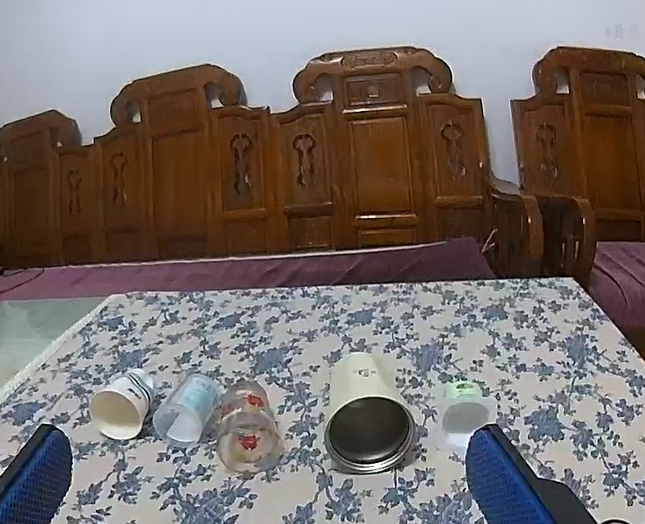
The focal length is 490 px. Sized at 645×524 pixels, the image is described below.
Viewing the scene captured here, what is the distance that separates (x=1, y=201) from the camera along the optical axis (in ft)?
5.949

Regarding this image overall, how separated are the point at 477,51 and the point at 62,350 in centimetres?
148.5

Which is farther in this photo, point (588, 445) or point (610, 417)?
point (610, 417)

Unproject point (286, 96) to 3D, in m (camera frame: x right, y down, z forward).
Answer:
(-0.116, -0.570, 1.610)

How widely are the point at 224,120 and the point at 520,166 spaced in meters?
1.015

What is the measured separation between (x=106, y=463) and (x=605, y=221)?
1.576 m

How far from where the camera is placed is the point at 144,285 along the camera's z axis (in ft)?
4.669

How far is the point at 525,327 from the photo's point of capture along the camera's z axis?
729 mm

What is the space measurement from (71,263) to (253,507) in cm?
167.0

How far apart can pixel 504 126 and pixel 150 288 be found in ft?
4.131

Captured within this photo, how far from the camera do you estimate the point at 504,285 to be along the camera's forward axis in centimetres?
89.4

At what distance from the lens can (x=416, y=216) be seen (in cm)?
154.9

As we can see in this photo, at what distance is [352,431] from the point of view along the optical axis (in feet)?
1.573

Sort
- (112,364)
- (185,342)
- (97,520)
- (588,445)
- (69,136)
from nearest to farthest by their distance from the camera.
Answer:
(97,520)
(588,445)
(112,364)
(185,342)
(69,136)

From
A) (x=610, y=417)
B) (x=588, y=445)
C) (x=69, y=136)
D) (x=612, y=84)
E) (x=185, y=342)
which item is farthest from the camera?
(x=69, y=136)

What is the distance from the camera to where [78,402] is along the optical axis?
615mm

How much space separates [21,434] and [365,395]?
1.517 ft

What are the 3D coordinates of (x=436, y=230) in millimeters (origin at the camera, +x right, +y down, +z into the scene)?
(368, -104, 1543)

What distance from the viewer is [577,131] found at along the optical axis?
1432 millimetres

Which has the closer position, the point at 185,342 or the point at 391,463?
the point at 391,463

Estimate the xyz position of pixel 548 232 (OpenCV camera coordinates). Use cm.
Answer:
(54.9, -7.7, 109.6)

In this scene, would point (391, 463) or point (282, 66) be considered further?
point (282, 66)

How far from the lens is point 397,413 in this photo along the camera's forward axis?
1.595 ft
